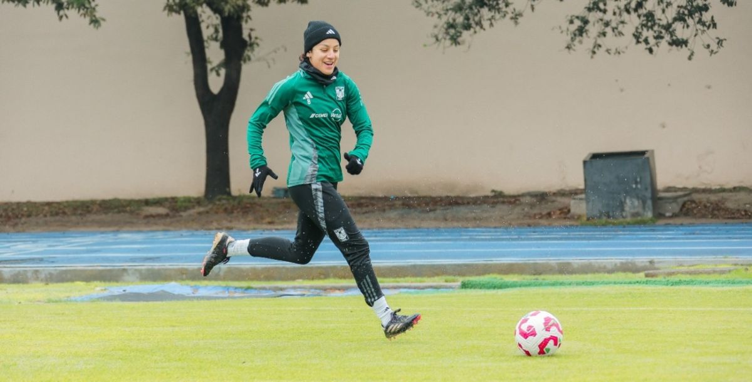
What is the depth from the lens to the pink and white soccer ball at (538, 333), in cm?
1116.4
